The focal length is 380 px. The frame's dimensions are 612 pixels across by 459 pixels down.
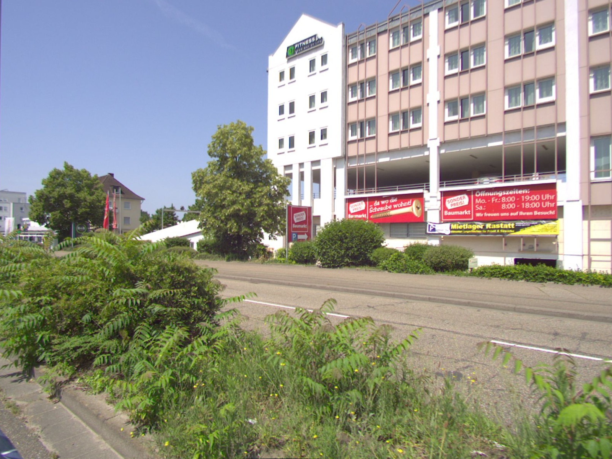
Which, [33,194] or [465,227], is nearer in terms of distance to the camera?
[465,227]

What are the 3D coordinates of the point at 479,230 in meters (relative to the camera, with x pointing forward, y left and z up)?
(23.18, -10.15, -0.05)

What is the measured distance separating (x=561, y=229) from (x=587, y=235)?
1.15 m

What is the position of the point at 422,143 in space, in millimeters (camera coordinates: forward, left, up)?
(25843, -7650, 5527)

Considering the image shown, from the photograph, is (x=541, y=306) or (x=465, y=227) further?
(x=465, y=227)

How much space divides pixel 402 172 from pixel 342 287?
76.6 ft

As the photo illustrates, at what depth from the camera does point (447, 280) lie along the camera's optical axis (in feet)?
43.5

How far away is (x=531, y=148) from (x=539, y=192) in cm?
449

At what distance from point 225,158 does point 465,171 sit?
20.6m

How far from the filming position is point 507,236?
2291 centimetres

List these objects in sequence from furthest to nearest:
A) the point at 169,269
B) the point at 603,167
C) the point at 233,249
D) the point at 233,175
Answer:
the point at 233,249 → the point at 233,175 → the point at 603,167 → the point at 169,269

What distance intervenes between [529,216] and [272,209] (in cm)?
1471

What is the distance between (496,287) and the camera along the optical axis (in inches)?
468

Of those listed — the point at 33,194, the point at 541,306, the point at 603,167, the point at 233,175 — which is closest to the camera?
the point at 541,306

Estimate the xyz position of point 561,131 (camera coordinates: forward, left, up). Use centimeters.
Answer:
(2126, -1357, 509)

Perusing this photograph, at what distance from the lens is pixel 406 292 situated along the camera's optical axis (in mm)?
11052

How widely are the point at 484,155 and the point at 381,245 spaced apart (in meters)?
12.5

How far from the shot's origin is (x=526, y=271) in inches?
532

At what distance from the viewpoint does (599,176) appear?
20.1 meters

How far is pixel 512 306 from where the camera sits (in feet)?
30.0

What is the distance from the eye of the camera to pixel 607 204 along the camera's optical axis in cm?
2015

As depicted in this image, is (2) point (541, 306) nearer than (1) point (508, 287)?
Yes

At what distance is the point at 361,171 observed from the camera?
33.0m
